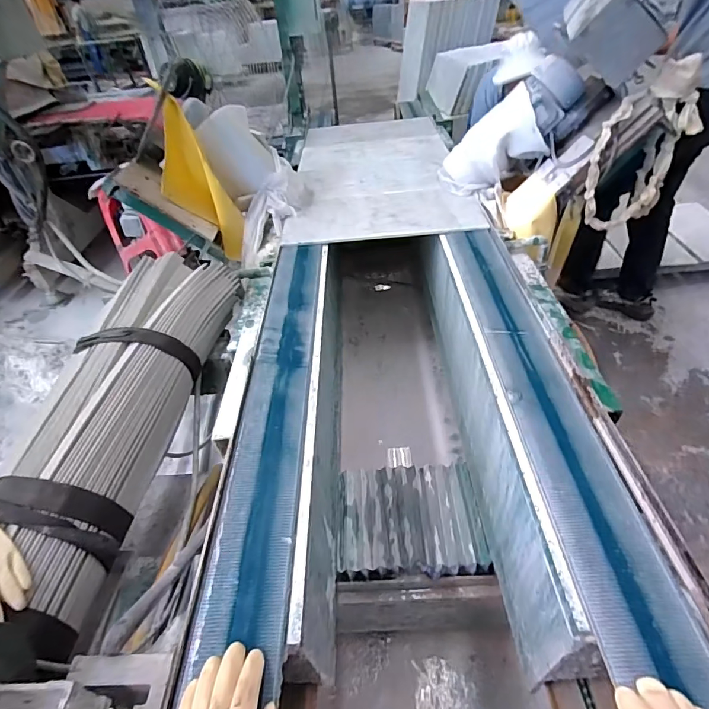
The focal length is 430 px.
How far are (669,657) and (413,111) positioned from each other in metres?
2.209

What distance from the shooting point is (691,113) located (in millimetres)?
1029

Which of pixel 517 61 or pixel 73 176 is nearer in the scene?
pixel 517 61

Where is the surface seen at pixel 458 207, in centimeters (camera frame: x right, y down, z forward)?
(31.2, -44.1, 127.8)

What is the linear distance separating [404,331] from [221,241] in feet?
2.419

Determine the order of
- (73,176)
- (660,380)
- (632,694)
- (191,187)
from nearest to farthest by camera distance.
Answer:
1. (632,694)
2. (191,187)
3. (660,380)
4. (73,176)

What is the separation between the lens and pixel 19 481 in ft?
2.402

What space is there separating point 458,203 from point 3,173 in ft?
6.401

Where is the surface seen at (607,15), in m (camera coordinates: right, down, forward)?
(0.540, -0.722, 0.909)

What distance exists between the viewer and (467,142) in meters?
1.346

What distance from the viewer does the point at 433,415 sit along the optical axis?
4.370 feet

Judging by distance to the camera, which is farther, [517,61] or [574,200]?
[517,61]

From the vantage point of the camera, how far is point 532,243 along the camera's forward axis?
3.804ft

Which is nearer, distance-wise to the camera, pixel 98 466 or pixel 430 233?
pixel 98 466

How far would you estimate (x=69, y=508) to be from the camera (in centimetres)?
71.8

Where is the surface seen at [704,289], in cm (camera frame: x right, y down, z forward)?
(167.8, -31.1, 204.6)

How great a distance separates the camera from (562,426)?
0.689 meters

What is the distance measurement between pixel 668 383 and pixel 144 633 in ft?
6.126

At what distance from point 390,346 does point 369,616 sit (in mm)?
876

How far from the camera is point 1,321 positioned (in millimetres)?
1983

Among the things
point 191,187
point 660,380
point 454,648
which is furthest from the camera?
point 660,380

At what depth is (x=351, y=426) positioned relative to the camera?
1329mm

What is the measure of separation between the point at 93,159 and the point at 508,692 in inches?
103.86
